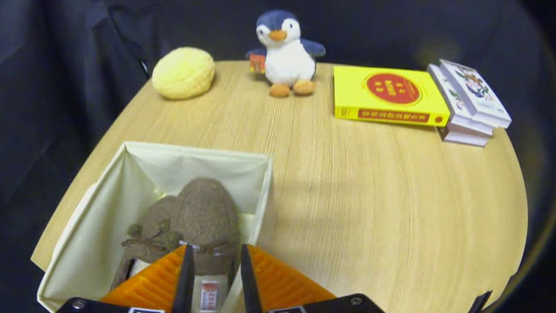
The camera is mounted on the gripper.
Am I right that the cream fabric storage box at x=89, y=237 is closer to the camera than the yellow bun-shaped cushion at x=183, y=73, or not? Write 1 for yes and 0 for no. 1
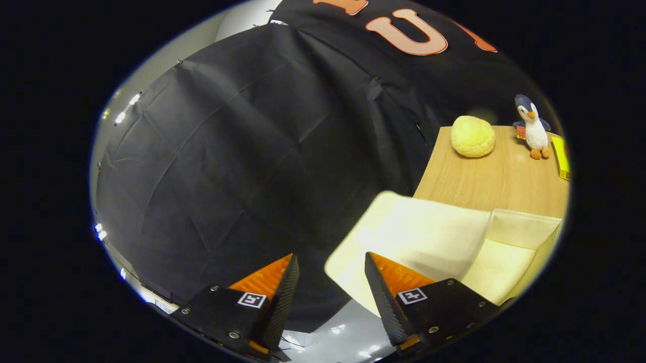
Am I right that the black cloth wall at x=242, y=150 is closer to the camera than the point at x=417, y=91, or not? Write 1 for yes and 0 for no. 1
